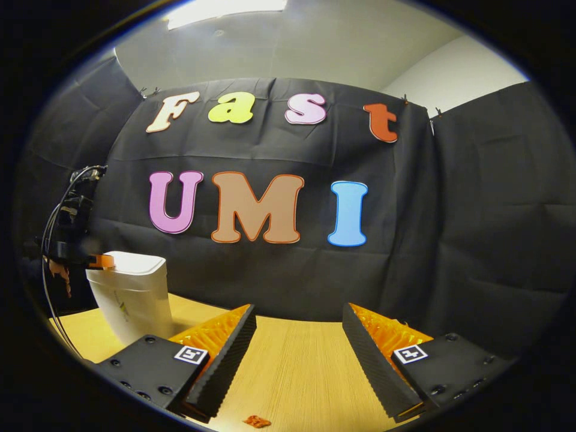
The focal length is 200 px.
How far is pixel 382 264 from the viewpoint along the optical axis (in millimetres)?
681

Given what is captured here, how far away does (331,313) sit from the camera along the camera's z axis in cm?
67.5

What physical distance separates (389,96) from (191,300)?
1615 millimetres

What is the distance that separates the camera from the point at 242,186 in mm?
744

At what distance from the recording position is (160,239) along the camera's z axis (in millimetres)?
748

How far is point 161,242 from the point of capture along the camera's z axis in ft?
2.449

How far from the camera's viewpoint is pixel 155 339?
0.062 meters

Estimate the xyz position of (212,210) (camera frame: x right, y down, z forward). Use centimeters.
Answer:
(-30.1, -3.2, 74.8)

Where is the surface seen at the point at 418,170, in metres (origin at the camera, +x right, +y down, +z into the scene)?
(0.599, -0.261, 0.754)

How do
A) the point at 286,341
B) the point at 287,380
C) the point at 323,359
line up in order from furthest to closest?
the point at 286,341, the point at 323,359, the point at 287,380

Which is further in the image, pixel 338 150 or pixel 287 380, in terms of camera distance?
pixel 338 150

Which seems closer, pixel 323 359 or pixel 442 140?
pixel 323 359

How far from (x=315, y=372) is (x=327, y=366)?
4.4 centimetres

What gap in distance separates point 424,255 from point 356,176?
48.2 centimetres

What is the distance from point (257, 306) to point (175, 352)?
0.725m

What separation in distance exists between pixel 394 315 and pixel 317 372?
520 mm

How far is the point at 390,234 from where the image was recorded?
69.3 cm

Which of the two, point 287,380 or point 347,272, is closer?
point 287,380

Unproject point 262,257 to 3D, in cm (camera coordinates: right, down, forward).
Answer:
(-9.5, 17.3, 71.5)

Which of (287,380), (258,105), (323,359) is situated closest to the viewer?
(287,380)

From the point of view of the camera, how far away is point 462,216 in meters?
0.610

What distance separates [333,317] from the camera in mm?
673

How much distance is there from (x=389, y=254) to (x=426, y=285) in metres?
0.274
